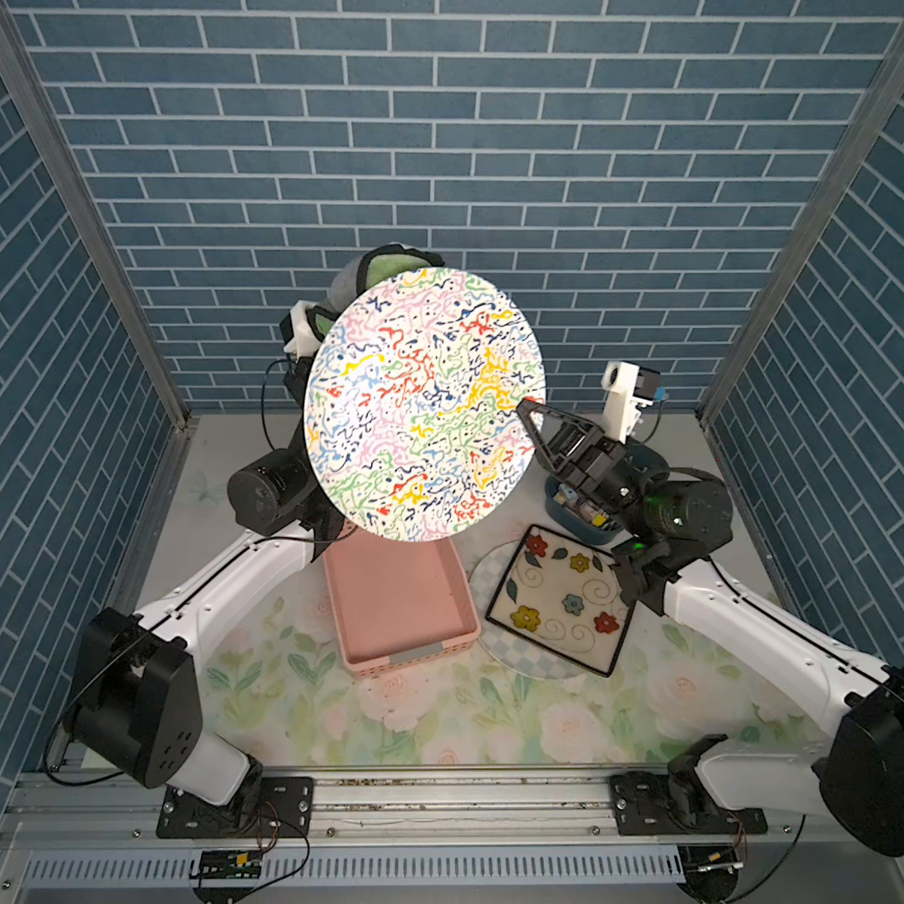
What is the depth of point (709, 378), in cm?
121.3
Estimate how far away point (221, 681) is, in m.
0.862
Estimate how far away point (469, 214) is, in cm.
92.5
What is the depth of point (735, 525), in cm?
106.0
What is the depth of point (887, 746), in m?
0.406
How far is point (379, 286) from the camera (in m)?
0.455
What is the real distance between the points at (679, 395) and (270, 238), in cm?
91.4
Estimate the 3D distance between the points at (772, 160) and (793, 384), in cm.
37.8
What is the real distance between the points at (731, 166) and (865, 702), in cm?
79.7
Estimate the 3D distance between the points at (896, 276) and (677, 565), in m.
0.582
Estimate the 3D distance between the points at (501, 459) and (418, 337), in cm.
15.7
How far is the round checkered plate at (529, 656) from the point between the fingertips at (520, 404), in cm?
49.1
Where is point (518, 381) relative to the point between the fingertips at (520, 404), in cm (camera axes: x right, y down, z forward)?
-0.4, -2.2, -1.2
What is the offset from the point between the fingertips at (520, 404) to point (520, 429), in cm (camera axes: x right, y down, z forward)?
0.1, 2.5, 0.3
